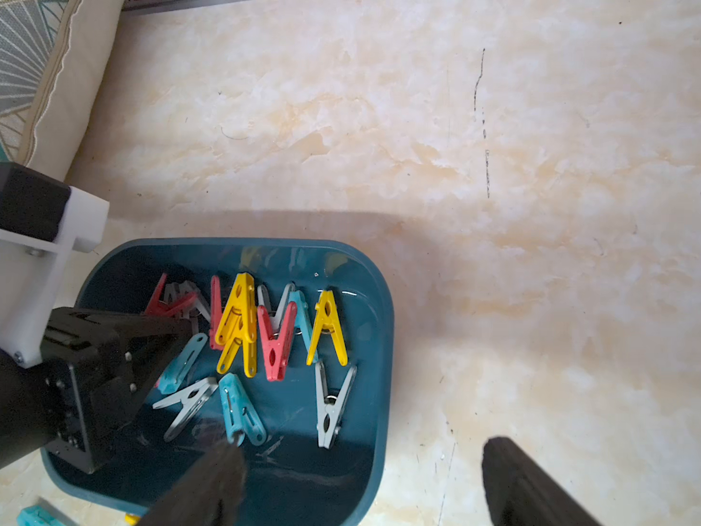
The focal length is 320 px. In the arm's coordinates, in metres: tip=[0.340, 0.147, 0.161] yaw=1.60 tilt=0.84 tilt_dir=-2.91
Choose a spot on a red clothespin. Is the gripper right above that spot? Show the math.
Red clothespin: at (276, 348)
Going straight down, the gripper lands at: (402, 434)
Gap right in the picture: about -0.088 m
Gap up in the picture: about 0.055 m
Picture right, in the arm's axes = (cos(yaw), sin(yaw)) = (cos(1.60), sin(1.60)) = (-0.029, 1.000)
Picture up, in the arm's axes = (-sin(yaw), cos(yaw)) = (-1.000, -0.029)
Move = gap right * picture right + gap up * picture up = -0.088 * (-0.029, 1.000) + 0.055 * (-1.000, -0.029) = (-0.052, -0.090) m
Target = tip + move = (0.340, 0.147) + (-0.052, -0.090) = (0.288, 0.057) m
Length of the move = sqrt((-0.052)^2 + (-0.090)^2) = 0.104 m
Lined up (within 0.02 m)? 0.104 >= 0.02, so no
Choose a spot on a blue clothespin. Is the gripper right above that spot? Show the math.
Blue clothespin: at (241, 419)
Going straight down, the gripper lands at: (402, 434)
Gap right in the picture: about -0.119 m
Gap up in the picture: about 0.007 m
Picture right, in the arm's axes = (cos(yaw), sin(yaw)) = (cos(1.60), sin(1.60)) = (-0.029, 1.000)
Picture up, in the arm's axes = (-sin(yaw), cos(yaw)) = (-1.000, -0.029)
Move = gap right * picture right + gap up * picture up = -0.119 * (-0.029, 1.000) + 0.007 * (-1.000, -0.029) = (-0.004, -0.119) m
Target = tip + move = (0.340, 0.147) + (-0.004, -0.119) = (0.336, 0.028) m
Length of the move = sqrt((-0.004)^2 + (-0.119)^2) = 0.119 m
Lined up (within 0.02 m)? 0.119 >= 0.02, so no
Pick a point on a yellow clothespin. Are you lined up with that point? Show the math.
Yellow clothespin: at (328, 318)
Going straight down, the gripper lands at: (402, 434)
Gap right in the picture: about -0.053 m
Gap up in the picture: about 0.078 m
Picture right, in the arm's axes = (cos(yaw), sin(yaw)) = (cos(1.60), sin(1.60)) = (-0.029, 1.000)
Picture up, in the arm's axes = (-sin(yaw), cos(yaw)) = (-1.000, -0.029)
Move = gap right * picture right + gap up * picture up = -0.053 * (-0.029, 1.000) + 0.078 * (-1.000, -0.029) = (-0.076, -0.055) m
Target = tip + move = (0.340, 0.147) + (-0.076, -0.055) = (0.264, 0.092) m
Length of the move = sqrt((-0.076)^2 + (-0.055)^2) = 0.094 m
Lined up (within 0.02 m)? 0.094 >= 0.02, so no
